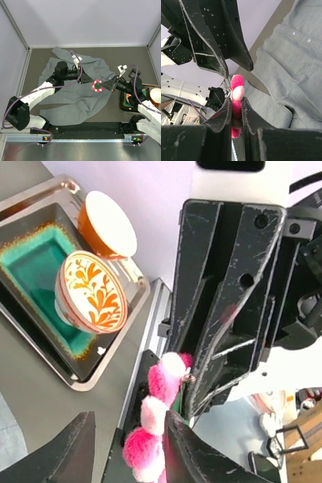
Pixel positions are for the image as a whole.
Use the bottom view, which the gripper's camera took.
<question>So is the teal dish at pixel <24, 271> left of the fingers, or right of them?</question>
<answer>left</answer>
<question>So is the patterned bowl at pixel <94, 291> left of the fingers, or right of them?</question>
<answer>left</answer>
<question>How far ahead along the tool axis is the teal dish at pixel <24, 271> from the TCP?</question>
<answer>31.5cm</answer>
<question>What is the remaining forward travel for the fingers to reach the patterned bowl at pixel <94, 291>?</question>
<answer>34.3cm</answer>
